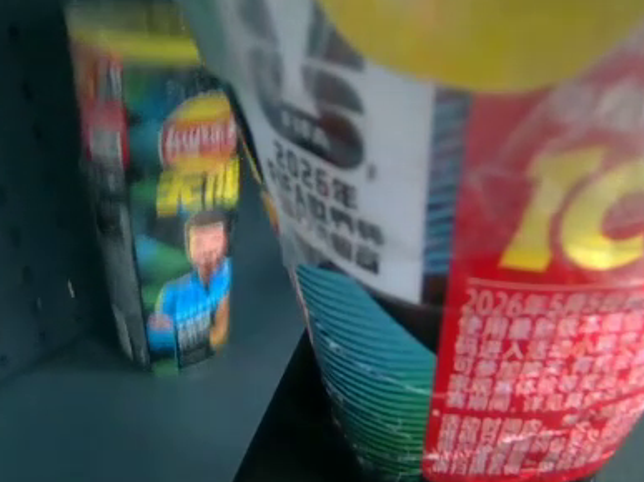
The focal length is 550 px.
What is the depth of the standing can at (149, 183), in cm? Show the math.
Actual span ≈ 7.3 cm
Edges: (88, 190), (240, 173)
Span in pixels = √((240 − 88)² + (190 − 173)²) = 153 px
Distance from the camera = focal length × actual span ÷ span in pixels = 550 × 7.3 ÷ 153 = 26.2 cm
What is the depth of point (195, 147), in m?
0.266
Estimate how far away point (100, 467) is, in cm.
28.7
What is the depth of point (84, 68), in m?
0.229
